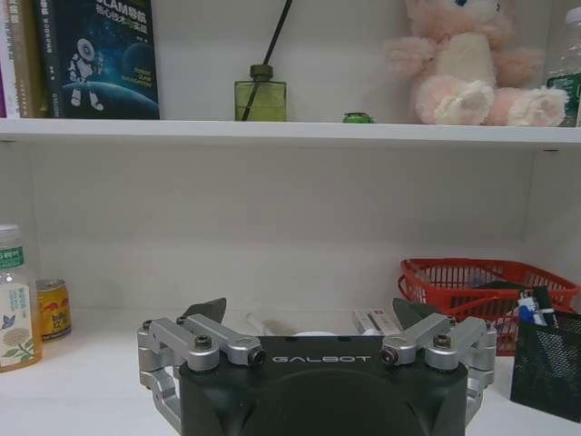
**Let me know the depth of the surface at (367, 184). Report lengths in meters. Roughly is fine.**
About 0.66m

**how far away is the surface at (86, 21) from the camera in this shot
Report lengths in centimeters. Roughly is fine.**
About 49cm

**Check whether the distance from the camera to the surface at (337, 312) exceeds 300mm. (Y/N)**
Y

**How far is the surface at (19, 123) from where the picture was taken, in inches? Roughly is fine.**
About 16in

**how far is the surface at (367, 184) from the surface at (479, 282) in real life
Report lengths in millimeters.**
About 288mm

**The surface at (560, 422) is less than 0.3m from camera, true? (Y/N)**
N

